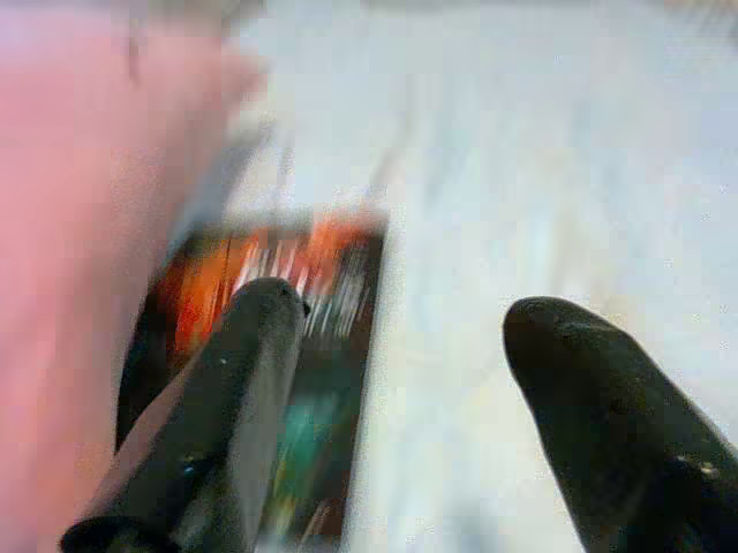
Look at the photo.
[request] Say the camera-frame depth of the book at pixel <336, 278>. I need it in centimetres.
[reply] 28.2cm
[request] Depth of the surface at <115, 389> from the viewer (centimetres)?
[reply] 17.2cm
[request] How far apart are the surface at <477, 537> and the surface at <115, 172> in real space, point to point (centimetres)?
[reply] 21.5cm
